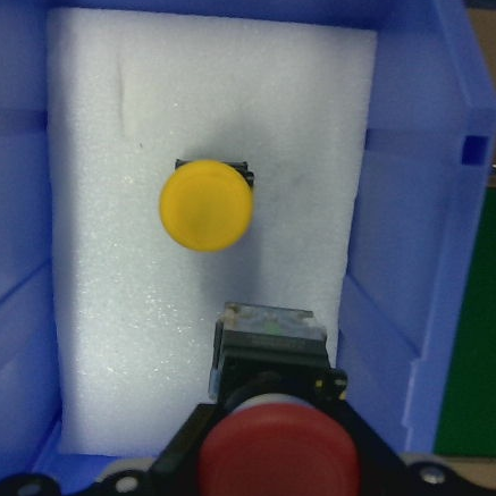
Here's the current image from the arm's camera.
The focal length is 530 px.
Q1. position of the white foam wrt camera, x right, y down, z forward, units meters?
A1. -0.046, -0.081, 0.290

